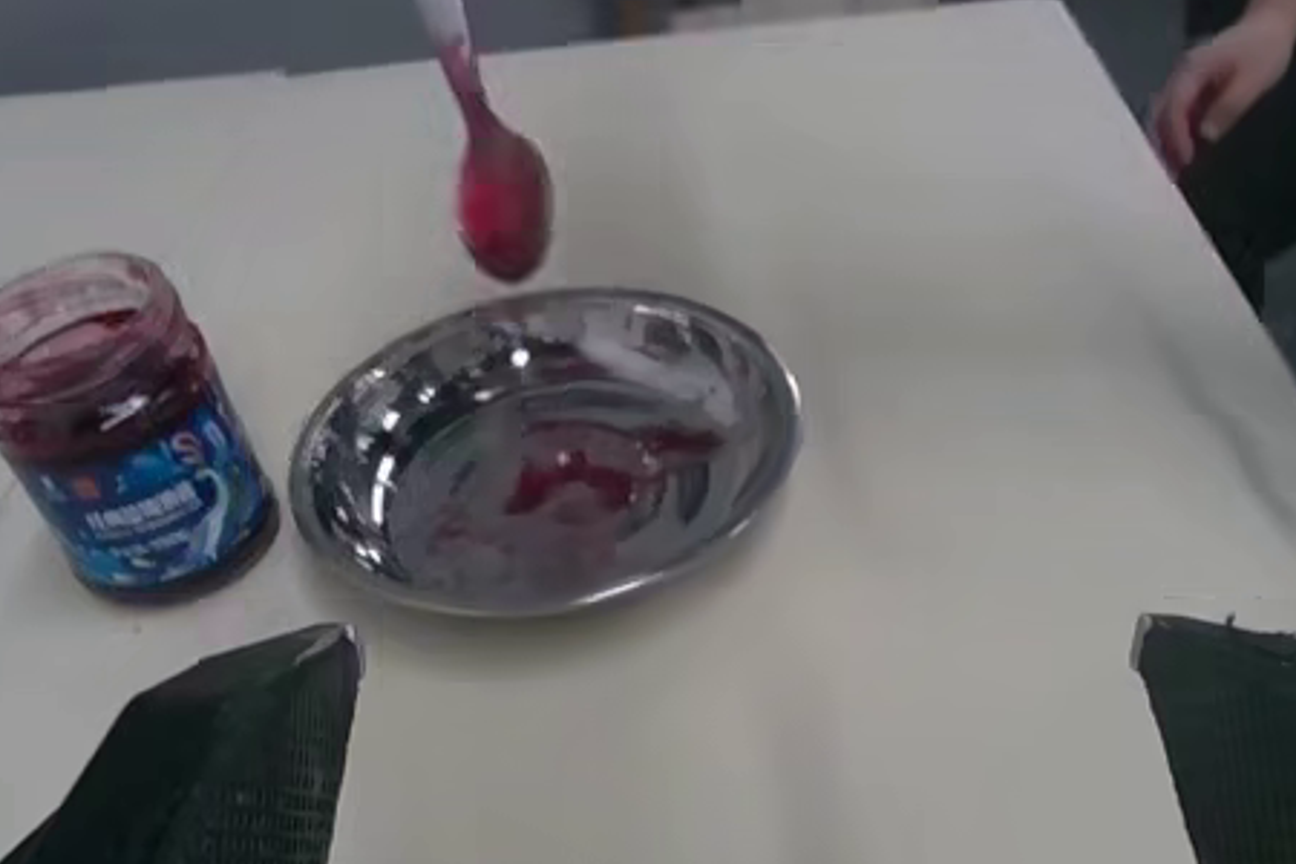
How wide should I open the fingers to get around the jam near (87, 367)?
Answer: Approximately 5.3 centimetres.
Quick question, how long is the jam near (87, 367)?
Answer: Approximately 8.9 centimetres.
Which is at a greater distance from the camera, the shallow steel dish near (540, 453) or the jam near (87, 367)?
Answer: The shallow steel dish.
